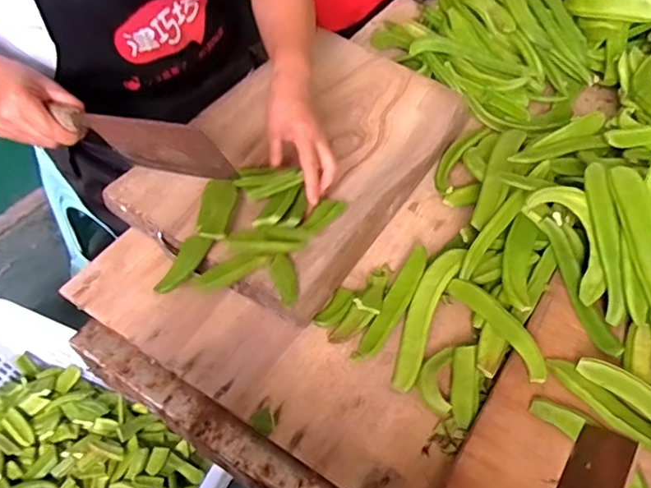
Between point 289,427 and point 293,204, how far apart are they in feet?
0.87

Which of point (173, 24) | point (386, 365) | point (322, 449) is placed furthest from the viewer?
point (173, 24)

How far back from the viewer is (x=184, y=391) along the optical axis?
59.0 cm

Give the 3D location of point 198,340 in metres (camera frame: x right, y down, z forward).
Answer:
(-0.145, 0.112, 0.597)

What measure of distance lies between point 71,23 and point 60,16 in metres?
0.02

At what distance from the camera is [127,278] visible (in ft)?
2.09

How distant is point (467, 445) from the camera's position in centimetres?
51.7

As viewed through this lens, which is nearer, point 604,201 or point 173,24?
point 604,201

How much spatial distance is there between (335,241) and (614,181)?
13.15 inches

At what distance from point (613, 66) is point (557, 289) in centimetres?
45.2

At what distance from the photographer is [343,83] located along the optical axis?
816 mm

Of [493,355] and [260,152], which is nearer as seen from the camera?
[493,355]

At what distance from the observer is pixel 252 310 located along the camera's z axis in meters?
0.62

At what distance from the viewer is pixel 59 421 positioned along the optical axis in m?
1.06

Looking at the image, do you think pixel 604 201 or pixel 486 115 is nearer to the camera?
pixel 604 201

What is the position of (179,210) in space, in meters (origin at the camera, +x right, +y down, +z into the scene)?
(-0.179, -0.039, 0.657)

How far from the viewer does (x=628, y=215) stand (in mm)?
591

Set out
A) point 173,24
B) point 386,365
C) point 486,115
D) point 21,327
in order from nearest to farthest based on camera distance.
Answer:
1. point 386,365
2. point 173,24
3. point 486,115
4. point 21,327

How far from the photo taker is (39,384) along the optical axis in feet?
3.68

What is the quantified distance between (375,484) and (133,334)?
0.31m

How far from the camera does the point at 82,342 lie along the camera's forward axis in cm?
62.3

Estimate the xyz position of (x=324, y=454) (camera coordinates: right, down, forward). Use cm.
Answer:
(-0.1, 21.9, 52.5)

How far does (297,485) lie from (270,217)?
30.4 cm
